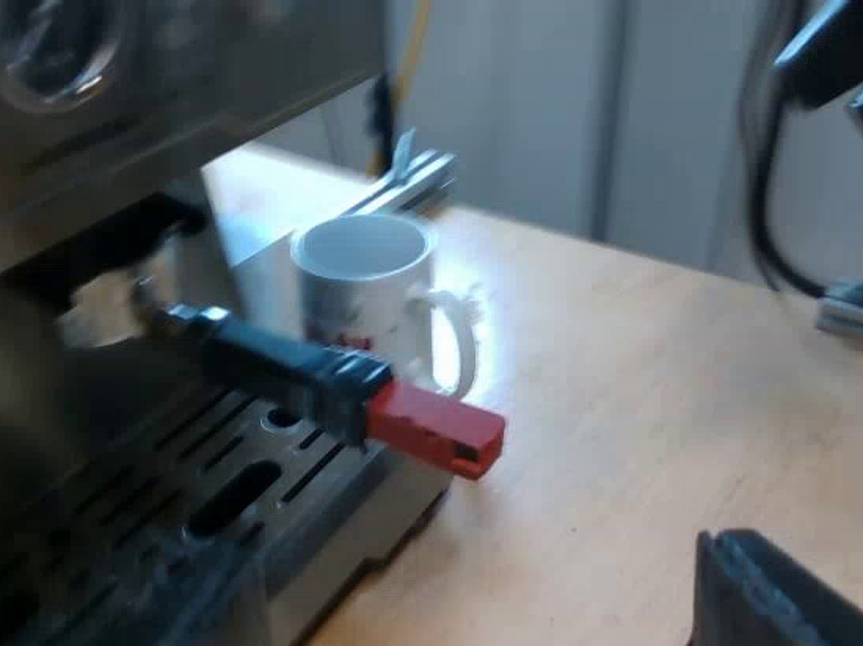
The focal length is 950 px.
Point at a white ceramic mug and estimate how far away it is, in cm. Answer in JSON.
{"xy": [380, 278], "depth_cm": 51.5}
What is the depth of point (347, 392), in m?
0.323
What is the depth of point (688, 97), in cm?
132.7
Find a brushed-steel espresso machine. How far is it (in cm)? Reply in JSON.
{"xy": [152, 529], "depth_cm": 42.1}
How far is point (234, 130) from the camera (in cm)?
31.7
